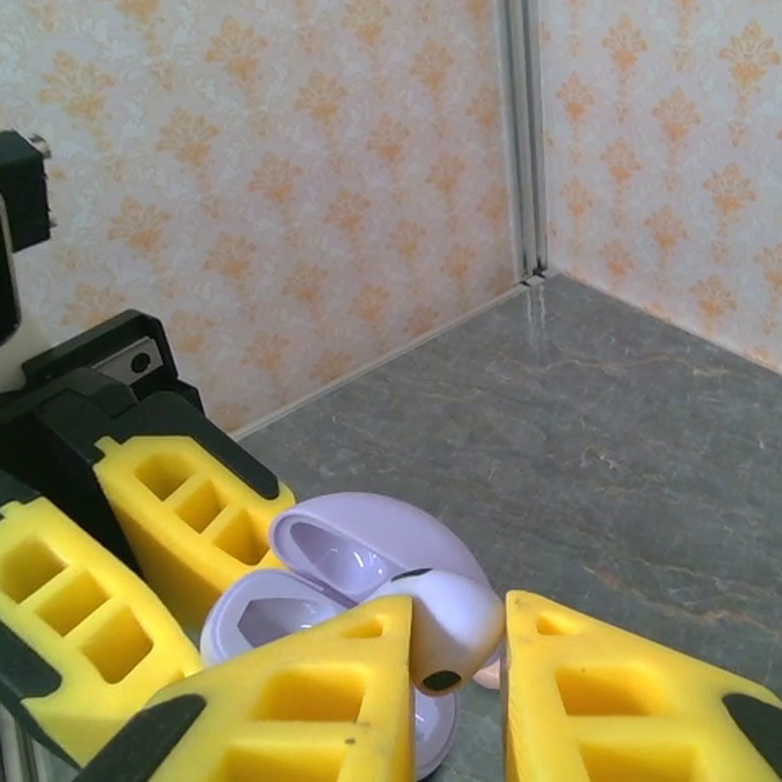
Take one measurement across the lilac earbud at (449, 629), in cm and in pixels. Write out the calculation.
Physical span ≈ 1.6 cm
Opposite edges: (415, 570), (475, 672)
Span in pixels = √((475 - 415)² + (672 - 570)²) = 118 px
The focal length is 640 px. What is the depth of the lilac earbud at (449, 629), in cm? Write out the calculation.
Distance = focal length × physical span / span in pixels = 640 × 1.6 / 118 = 8.7 cm
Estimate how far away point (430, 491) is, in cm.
58.8
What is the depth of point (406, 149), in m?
0.752
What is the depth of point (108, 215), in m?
0.592
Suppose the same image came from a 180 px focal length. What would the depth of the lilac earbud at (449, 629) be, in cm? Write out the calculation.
Distance = focal length × physical span / span in pixels = 180 × 1.6 / 118 = 2.4 cm
